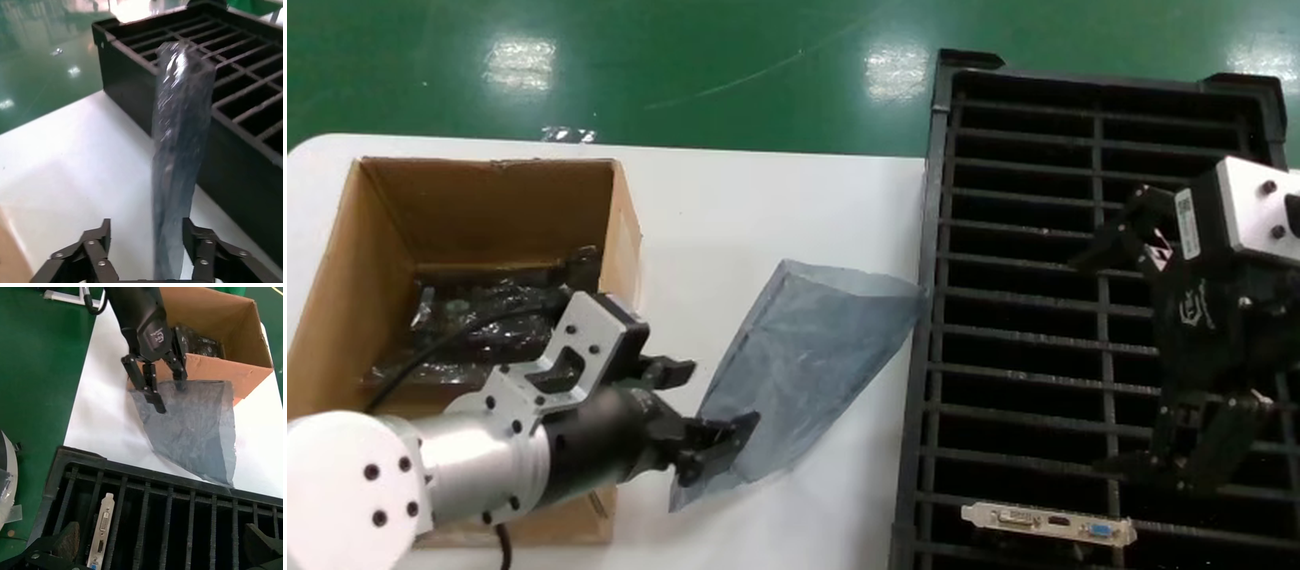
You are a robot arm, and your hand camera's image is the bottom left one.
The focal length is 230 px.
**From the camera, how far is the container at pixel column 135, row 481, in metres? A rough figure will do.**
~0.38 metres

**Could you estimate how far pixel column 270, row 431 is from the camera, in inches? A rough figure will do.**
~25 inches

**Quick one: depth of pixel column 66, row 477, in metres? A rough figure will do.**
~0.36 metres

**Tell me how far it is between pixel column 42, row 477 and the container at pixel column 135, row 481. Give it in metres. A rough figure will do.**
~0.90 metres

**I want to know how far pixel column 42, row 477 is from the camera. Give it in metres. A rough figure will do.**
~1.13 metres

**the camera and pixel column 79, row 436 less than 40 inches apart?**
yes

